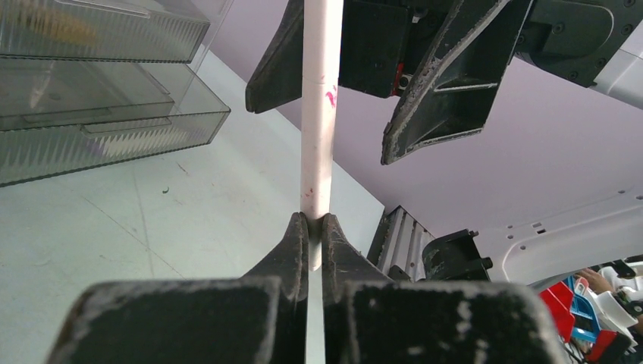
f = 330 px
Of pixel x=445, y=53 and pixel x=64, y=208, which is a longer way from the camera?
pixel x=64, y=208

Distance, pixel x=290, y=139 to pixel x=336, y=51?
0.521 meters

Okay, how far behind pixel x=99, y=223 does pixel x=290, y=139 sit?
0.336 meters

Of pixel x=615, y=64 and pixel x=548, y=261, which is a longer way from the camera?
pixel x=548, y=261

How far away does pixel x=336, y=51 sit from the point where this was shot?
0.108 meters

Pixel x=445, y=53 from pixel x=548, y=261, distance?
0.310 meters

